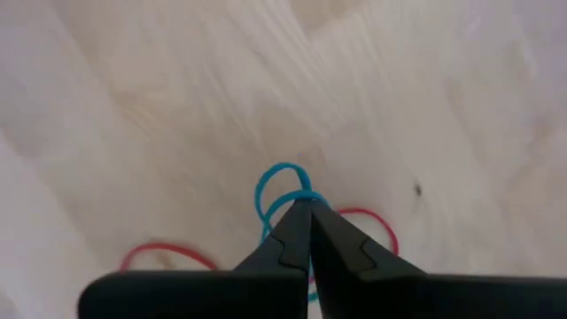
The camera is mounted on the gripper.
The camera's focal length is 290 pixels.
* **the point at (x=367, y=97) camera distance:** 13.7 cm
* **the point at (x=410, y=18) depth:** 13.4 cm
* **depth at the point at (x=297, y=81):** 13.4 cm
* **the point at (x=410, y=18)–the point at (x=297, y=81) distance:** 6.1 cm
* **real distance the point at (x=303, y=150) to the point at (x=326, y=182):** 2.0 cm
